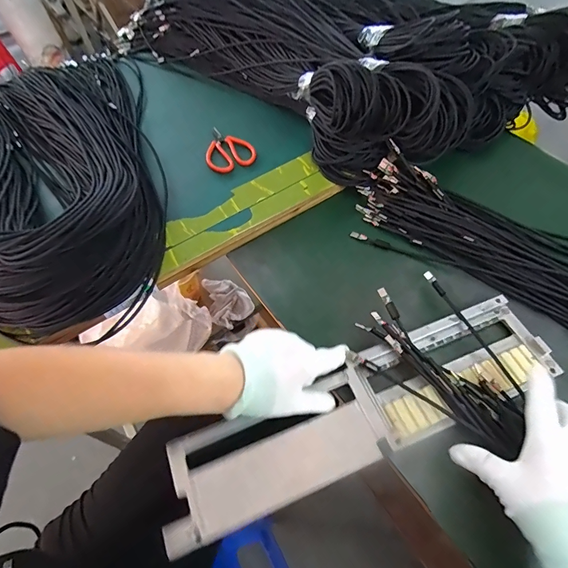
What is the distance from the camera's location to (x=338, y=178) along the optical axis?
56.5 centimetres

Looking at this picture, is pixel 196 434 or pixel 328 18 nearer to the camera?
pixel 196 434

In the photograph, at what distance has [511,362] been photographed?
1.318 ft

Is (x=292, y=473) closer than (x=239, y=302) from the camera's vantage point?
Yes

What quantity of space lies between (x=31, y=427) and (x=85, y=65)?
0.803 m

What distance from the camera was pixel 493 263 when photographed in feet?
1.517

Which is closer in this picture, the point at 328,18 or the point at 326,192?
the point at 326,192

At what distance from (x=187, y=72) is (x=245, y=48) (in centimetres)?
13.0

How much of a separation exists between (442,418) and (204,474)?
237 millimetres

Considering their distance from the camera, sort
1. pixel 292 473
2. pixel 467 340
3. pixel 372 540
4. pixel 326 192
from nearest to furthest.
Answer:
1. pixel 292 473
2. pixel 467 340
3. pixel 326 192
4. pixel 372 540

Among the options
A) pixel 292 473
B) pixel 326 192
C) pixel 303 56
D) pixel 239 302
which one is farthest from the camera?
pixel 239 302

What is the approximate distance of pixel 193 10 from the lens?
757 millimetres

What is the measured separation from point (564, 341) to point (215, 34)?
0.781m

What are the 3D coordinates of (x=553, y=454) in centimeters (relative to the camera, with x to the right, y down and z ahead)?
(21.1, 13.4, 29.7)

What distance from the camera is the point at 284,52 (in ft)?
2.156

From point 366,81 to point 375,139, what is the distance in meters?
0.078

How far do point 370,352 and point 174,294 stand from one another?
461 millimetres

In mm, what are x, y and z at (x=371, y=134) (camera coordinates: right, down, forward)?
(124, -210, 533)

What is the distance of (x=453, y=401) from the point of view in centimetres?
37.4

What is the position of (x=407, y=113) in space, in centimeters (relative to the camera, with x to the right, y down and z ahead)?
(16.3, -22.4, 49.8)

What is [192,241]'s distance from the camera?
1.679 feet

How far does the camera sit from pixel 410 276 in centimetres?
47.1

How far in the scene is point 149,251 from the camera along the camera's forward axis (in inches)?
19.51
